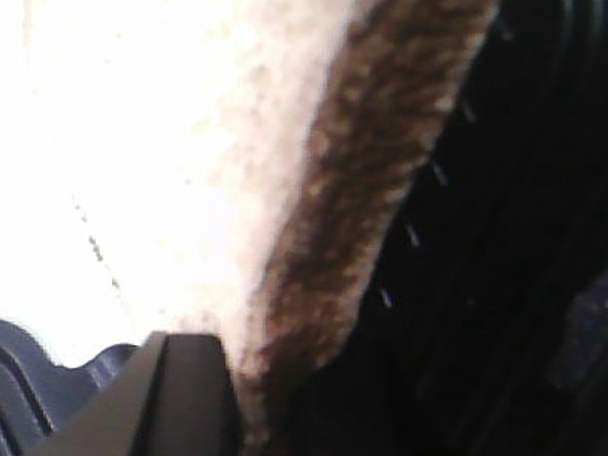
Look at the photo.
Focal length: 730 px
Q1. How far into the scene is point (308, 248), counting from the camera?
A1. It's 0.093 m away.

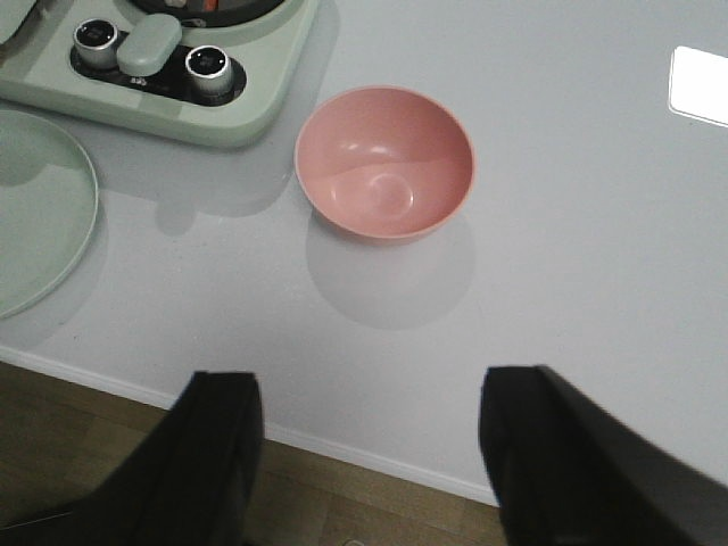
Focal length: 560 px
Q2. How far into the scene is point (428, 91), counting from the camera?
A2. It's 0.516 m away.

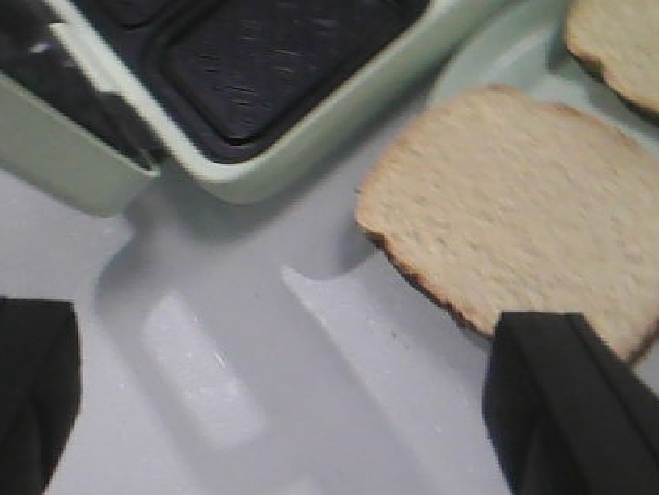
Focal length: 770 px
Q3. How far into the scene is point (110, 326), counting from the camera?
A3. It's 0.409 m away.

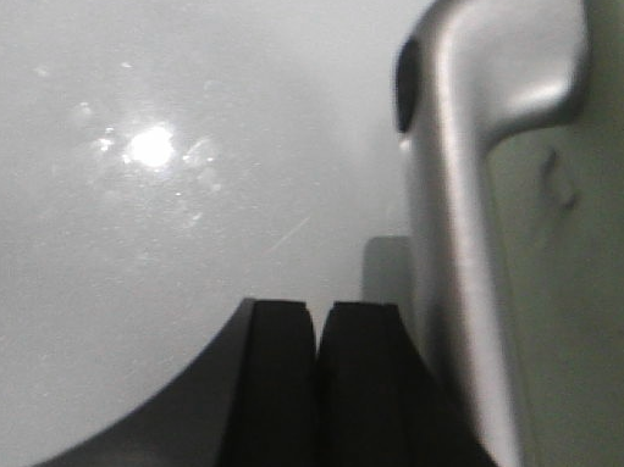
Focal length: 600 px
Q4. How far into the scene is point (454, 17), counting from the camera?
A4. It's 0.124 m away.

